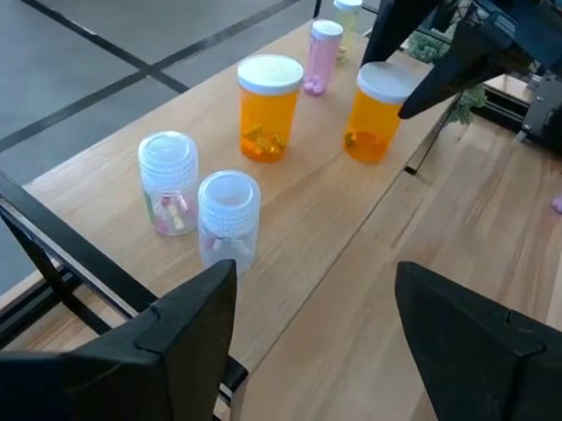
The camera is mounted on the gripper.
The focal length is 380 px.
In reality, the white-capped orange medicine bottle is 1.5 inches wide.
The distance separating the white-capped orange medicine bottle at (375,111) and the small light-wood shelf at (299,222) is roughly 3.9 inches.
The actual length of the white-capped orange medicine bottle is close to 3.1 inches.
